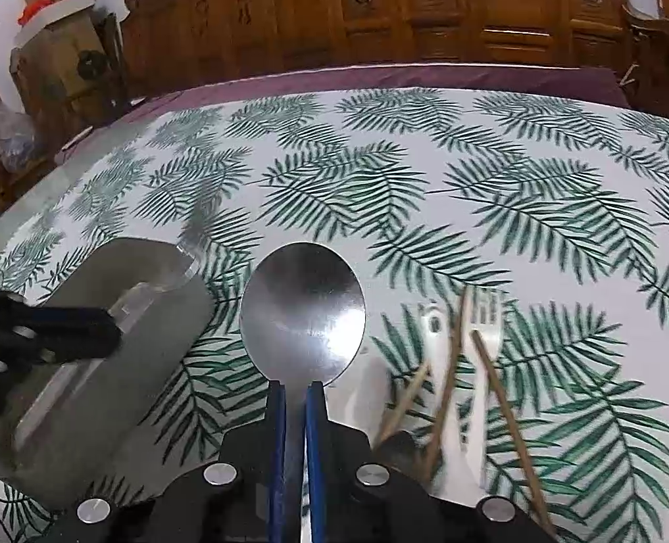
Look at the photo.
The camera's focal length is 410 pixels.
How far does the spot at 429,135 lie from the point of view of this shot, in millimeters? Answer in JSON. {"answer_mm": 447}
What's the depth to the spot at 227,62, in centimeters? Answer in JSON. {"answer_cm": 144.6}
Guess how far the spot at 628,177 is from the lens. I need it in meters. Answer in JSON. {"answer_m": 0.324}
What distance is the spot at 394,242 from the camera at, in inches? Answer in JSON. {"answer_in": 12.5}
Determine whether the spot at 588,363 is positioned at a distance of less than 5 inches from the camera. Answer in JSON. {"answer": false}
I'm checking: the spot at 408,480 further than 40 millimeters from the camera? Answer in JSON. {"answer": true}
